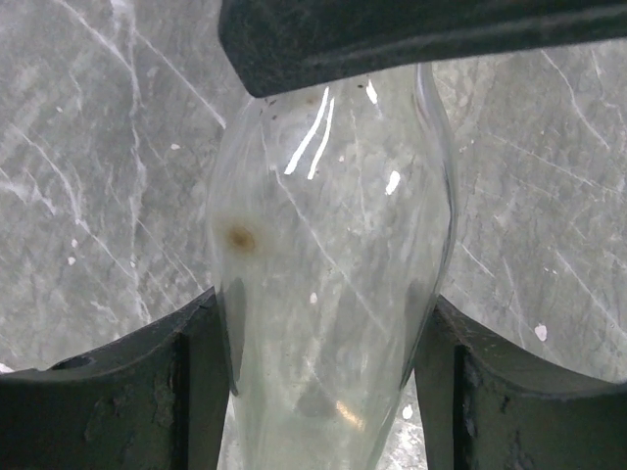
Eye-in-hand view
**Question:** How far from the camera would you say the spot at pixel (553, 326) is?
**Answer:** Around 10.9 in

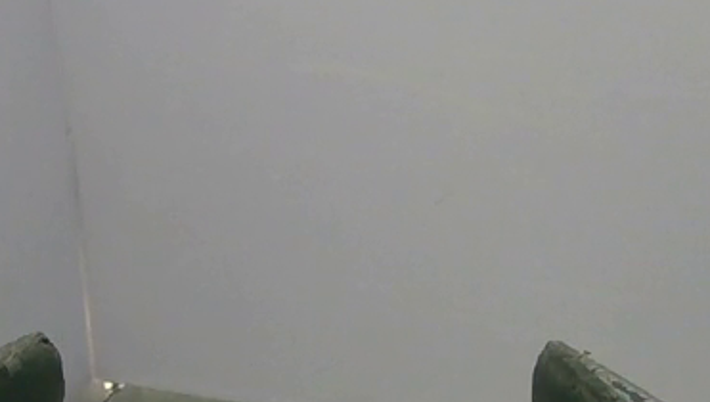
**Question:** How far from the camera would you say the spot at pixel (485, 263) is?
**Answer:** Around 25.9 in

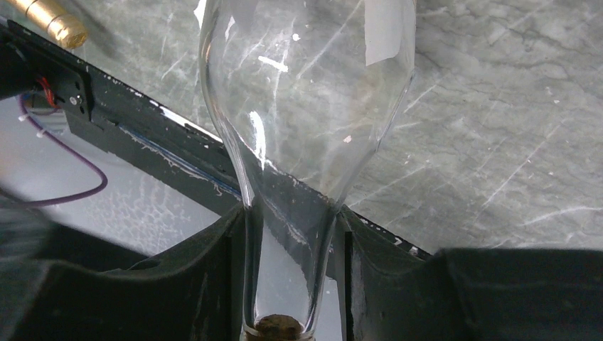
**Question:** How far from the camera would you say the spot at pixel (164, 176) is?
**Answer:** Around 15.8 in

